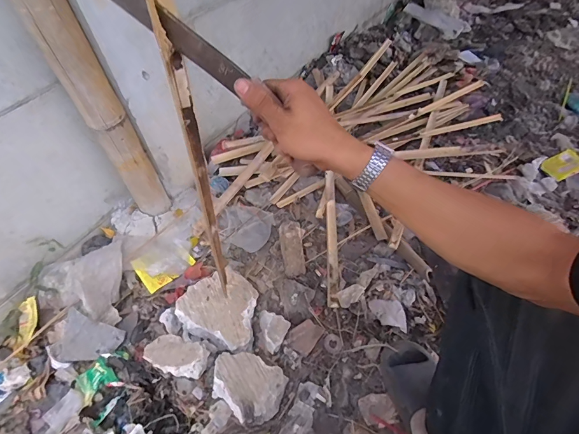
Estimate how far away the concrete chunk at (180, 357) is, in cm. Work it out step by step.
Edges: (144, 347), (207, 365)
Real size ≈ 15.4 cm
Apparent size = √((207 - 144)² + (365 - 347)²) = 66 px
Focal length ≈ 360 px
Distance from the camera = focal length × real size / apparent size = 360 × 15.4 / 66 = 84.0 cm
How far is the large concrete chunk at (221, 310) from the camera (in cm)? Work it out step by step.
Edges: (229, 266), (229, 350)
Real size ≈ 21.8 cm
Apparent size = 350 - 266 = 84 px
Distance from the camera = focal length × real size / apparent size = 360 × 21.8 / 84 = 93.4 cm
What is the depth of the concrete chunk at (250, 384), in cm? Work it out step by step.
Edges: (213, 382), (288, 382)
Real size ≈ 16.3 cm
Apparent size = 288 - 213 = 75 px
Distance from the camera = focal length × real size / apparent size = 360 × 16.3 / 75 = 78.2 cm
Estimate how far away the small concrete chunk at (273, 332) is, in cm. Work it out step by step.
Edges: (272, 312), (272, 354)
Real size ≈ 10.2 cm
Apparent size = 354 - 312 = 42 px
Distance from the camera = focal length × real size / apparent size = 360 × 10.2 / 42 = 87.4 cm
